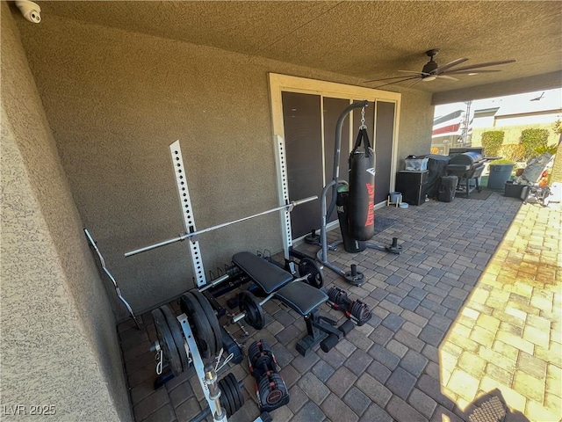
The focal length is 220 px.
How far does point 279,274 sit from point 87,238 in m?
1.67

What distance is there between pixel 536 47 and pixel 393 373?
4.32 metres

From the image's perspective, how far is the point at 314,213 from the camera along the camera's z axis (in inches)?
153

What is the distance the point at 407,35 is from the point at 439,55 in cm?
114

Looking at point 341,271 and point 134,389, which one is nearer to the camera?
point 134,389

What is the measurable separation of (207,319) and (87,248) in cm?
121

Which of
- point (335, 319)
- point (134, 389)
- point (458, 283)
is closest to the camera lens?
point (134, 389)

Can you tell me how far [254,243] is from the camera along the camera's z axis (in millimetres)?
3086

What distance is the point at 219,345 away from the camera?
1.34 metres

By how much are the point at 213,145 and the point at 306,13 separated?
1.44 metres

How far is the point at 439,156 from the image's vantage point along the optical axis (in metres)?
5.52

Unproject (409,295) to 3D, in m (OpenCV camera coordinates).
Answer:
(1.36, 0.90, 2.32)

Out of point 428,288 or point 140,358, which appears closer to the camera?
point 140,358

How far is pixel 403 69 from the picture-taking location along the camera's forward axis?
337 centimetres

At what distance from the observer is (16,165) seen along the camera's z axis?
2.07ft

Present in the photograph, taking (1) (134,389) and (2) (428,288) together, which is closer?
(1) (134,389)

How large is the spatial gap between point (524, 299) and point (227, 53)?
3.96 metres

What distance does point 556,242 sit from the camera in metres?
3.15

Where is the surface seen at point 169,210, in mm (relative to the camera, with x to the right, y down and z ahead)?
(-1154, -5, 2262)

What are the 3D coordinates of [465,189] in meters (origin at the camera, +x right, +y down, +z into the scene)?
(4.74, -0.55, 5.62)

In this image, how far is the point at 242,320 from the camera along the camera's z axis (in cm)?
213

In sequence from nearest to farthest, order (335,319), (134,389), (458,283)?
(134,389) < (335,319) < (458,283)

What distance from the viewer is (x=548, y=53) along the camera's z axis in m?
3.11
